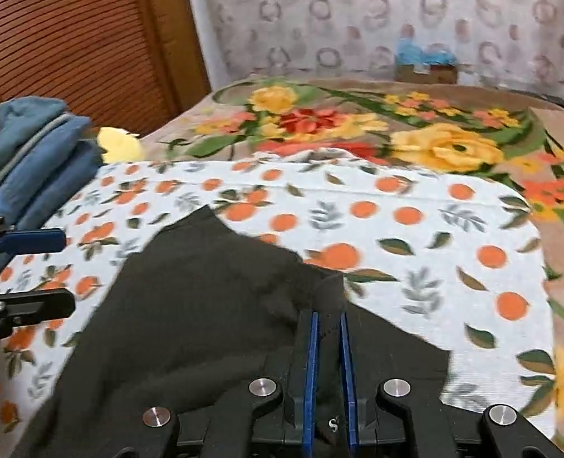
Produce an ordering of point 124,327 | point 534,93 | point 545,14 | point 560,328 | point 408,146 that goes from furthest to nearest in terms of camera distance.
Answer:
point 534,93 > point 545,14 > point 408,146 > point 560,328 > point 124,327

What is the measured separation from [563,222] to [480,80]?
53.80 inches

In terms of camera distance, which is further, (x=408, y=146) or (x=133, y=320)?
(x=408, y=146)

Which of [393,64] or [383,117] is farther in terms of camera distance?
[393,64]

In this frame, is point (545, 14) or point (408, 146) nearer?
point (408, 146)

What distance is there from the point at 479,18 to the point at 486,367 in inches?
73.29

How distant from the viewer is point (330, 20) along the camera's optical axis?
166.7 cm

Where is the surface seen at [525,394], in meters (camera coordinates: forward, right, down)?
(0.110, 0.103, 0.073)

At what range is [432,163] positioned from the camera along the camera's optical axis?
0.75 metres

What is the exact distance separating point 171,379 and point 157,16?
137.8cm

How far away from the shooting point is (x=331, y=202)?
0.24 m

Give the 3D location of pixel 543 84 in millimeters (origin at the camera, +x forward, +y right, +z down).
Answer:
(1320, 1338, -785)

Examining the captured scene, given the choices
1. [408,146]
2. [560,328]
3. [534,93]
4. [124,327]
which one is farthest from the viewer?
[534,93]

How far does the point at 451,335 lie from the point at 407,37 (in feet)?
6.10

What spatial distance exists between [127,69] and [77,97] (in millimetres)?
238

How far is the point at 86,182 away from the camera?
37.1 centimetres

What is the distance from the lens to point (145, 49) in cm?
109.9

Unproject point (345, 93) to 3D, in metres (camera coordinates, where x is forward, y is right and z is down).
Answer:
(1.209, 0.225, -0.505)

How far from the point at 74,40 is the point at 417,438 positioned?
1.21 meters

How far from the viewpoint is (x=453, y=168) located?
0.71 meters

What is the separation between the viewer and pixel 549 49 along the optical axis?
119.9 cm

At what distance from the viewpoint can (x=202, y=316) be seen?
165 mm

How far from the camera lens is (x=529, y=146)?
71.9 cm
